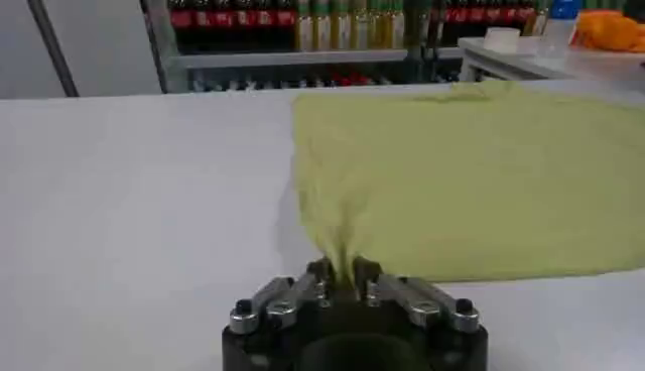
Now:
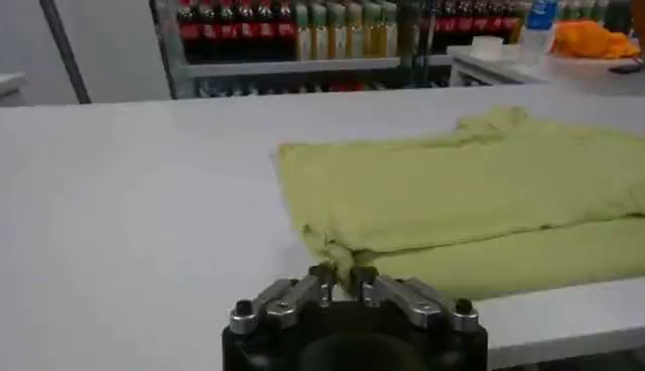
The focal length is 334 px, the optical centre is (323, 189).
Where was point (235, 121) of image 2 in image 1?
[228, 119]
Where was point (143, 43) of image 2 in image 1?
[134, 33]
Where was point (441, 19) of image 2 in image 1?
[452, 9]
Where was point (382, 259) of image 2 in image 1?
hidden
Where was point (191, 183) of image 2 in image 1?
[172, 200]
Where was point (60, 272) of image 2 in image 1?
out of view
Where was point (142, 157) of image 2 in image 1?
[114, 164]
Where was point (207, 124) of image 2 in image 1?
[195, 123]
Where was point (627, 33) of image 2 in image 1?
out of view
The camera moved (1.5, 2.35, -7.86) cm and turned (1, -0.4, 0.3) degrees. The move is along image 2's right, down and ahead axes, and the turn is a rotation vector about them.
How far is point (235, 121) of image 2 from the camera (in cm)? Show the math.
Same point in image 1: (228, 119)
Lens distortion: small
With the camera's turn undone = (228, 119) rotated by (-1, 0.4, -0.3) degrees = (230, 126)
Shift in x = 230 − 235 = -5 px, too small to triangulate
Depth by eye ≈ 57.5 cm
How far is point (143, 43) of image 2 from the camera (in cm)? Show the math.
Same point in image 1: (134, 33)
Lens distortion: small
With the camera's turn undone = (134, 33) rotated by (-1, 0.4, -0.3) degrees = (138, 42)
Shift in x = 138 − 143 = -5 px, too small to triangulate
Depth by eye ≈ 172.8 cm
